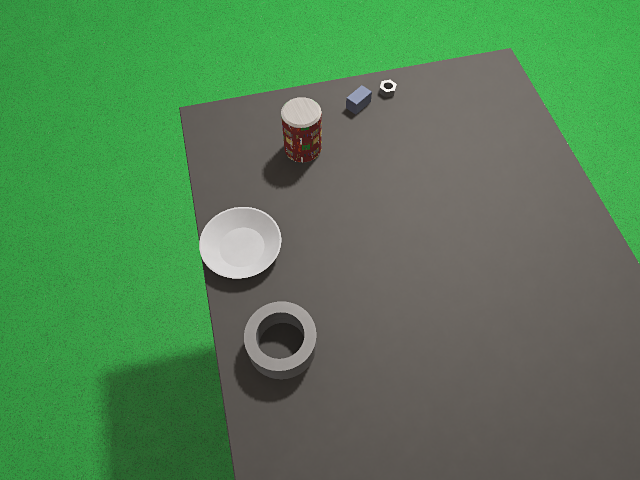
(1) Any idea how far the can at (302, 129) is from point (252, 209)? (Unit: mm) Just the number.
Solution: 171
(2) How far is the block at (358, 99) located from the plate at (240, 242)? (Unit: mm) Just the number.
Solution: 390
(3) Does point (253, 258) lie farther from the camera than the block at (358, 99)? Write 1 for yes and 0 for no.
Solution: 0
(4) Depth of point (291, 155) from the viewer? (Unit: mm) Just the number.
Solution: 1052
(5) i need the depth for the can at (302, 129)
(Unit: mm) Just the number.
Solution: 976
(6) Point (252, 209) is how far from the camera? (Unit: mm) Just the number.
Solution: 983
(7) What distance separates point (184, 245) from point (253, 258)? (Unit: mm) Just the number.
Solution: 988
